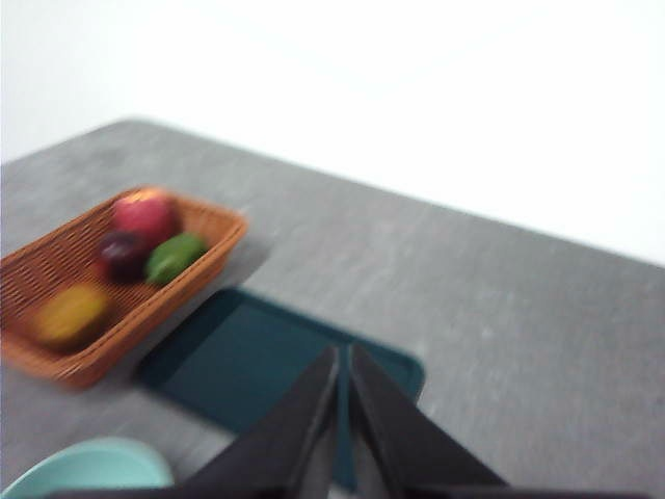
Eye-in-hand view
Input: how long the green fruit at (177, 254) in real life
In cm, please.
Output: 7.3 cm or so.
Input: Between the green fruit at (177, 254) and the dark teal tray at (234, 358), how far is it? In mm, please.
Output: The distance is about 142 mm.
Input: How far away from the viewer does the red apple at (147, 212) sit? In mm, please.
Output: Approximately 585 mm.
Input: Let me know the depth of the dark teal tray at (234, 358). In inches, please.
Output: 19.6 in from the camera.
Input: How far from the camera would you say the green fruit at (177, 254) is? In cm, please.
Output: 54.5 cm or so.
